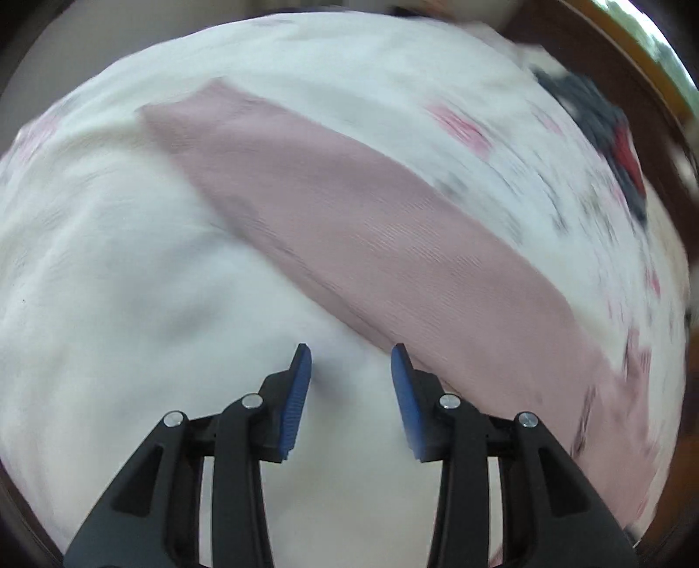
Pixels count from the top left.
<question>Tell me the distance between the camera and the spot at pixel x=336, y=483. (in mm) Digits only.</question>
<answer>111</answer>
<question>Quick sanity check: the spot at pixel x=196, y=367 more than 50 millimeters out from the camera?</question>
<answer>Yes.</answer>
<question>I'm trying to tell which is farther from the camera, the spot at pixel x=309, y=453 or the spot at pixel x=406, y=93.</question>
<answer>spot at pixel x=406, y=93</answer>
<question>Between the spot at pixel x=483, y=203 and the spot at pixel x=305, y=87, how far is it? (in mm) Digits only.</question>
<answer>199</answer>
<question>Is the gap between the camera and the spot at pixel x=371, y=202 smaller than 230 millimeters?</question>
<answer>Yes.</answer>
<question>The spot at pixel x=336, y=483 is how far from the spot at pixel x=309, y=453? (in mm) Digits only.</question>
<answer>23</answer>
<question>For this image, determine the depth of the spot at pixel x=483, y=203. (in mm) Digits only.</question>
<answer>209</answer>
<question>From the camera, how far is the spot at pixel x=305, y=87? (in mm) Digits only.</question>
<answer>202</answer>
